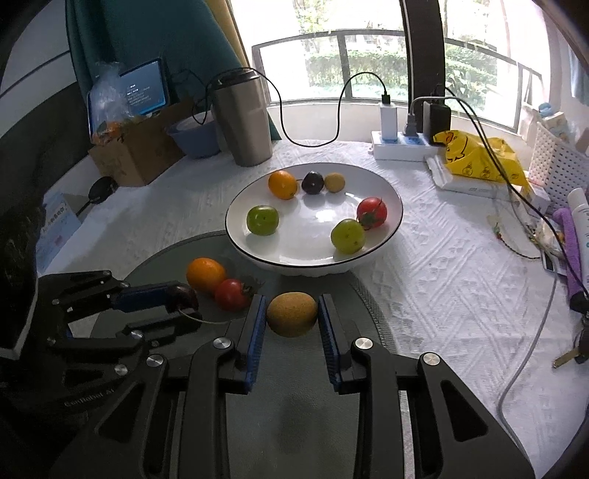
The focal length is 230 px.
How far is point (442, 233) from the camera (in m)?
0.20
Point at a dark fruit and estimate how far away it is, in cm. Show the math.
Location: (311, 185)
Edges: (307, 193), (319, 173)
Size in pixels = √((319 − 307)² + (193 − 173)²) = 23 px
Actual size ≈ 2.7 cm
Distance = focal length × actual size / size in pixels = 230 × 2.7 / 23 = 27.0 cm
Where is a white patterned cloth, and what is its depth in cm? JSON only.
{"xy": [452, 293], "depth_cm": 15.0}
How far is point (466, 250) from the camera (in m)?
0.17
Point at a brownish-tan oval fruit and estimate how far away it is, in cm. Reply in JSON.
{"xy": [291, 313], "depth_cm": 11.1}
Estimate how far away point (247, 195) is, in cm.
25.9
